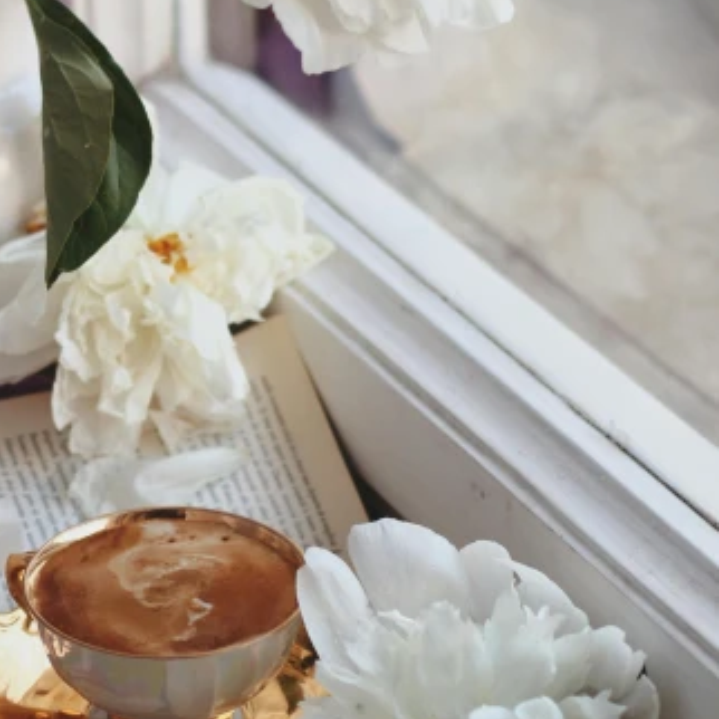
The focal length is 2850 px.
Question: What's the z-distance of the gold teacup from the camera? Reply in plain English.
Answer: The distance from the camera to the gold teacup is 37.1 inches.

